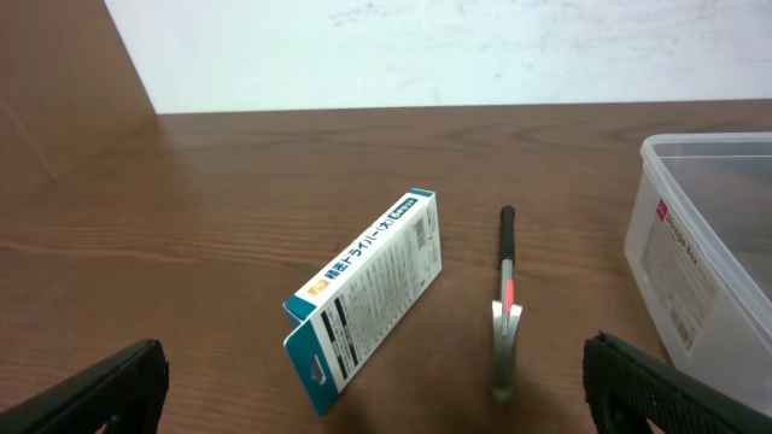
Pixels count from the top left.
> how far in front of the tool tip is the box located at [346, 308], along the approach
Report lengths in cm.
11.2
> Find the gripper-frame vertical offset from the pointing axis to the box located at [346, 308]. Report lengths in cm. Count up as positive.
-7.7
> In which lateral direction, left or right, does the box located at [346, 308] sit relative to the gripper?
left
